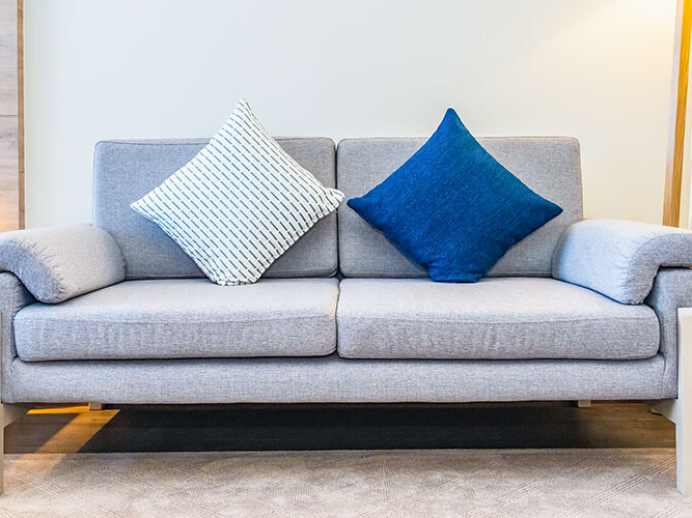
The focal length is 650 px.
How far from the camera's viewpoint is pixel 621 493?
159cm

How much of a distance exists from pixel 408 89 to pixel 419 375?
1308mm

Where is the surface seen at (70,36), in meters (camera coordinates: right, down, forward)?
(-1.05, -0.85, 2.48)

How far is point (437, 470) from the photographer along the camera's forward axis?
1739 millimetres

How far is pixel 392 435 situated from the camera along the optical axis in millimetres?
2039

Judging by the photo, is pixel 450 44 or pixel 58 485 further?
pixel 450 44

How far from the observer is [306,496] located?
1582 mm

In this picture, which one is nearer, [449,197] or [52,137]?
[449,197]

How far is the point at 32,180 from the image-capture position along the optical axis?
249cm

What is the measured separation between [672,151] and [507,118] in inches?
23.3

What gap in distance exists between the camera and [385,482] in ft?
5.46

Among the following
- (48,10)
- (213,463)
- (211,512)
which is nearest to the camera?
(211,512)

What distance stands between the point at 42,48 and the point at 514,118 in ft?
5.98

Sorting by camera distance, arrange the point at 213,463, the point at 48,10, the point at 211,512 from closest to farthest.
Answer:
the point at 211,512 → the point at 213,463 → the point at 48,10

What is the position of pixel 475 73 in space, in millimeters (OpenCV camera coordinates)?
(498, -715, 2512)

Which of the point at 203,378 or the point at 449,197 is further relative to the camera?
the point at 449,197

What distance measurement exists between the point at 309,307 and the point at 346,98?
1.17m

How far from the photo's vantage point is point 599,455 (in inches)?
72.9

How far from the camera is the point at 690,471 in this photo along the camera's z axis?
5.18 feet

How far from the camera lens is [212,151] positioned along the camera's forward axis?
6.65 feet

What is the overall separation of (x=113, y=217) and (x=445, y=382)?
1252 mm

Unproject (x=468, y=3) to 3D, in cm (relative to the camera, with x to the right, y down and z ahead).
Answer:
(47, -98, 250)

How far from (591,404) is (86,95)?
7.23ft
